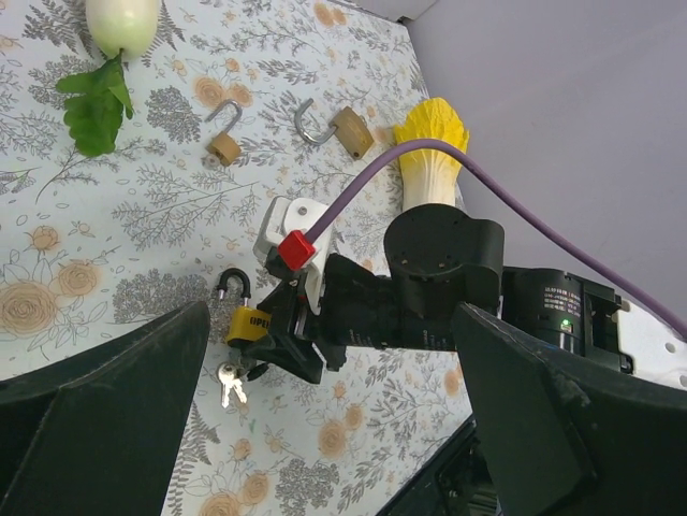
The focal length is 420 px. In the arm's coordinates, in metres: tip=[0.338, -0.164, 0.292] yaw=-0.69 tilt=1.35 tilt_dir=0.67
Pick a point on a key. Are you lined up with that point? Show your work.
Key: pixel (230, 381)
Spot straight below the gripper: (98, 377)
Offset right in the picture: about 0.117 m
Offset up in the picture: about 0.008 m
Picture right, in the arm's axes = (cos(yaw), sin(yaw)) = (cos(-0.69), sin(-0.69)) = (0.771, -0.637)
Picture up, in the arm's axes = (-sin(yaw), cos(yaw)) = (0.637, 0.771)
Move = offset right * picture right + offset up * picture up = 0.117 * (0.771, -0.637) + 0.008 * (0.637, 0.771) = (0.095, -0.068) m
Target = tip + move = (0.338, -0.164) + (0.095, -0.068) = (0.433, -0.232) m
Distance to move = sqrt(0.095^2 + (-0.068)^2) = 0.117 m
Lined up (within 0.02 m)? 0.117 >= 0.02, so no
